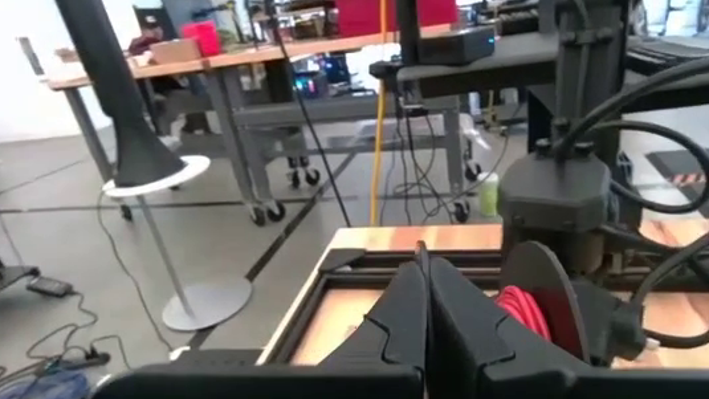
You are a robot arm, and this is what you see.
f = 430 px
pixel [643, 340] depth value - 0.6 feet.
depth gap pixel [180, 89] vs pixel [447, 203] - 3.3 feet.
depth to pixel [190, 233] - 8.9 feet.
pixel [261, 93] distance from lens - 8.7 feet.
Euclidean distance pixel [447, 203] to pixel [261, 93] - 4.2 feet.
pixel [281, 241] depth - 7.8 feet.
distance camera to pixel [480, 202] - 7.8 feet.
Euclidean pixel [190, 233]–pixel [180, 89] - 4.3 feet.
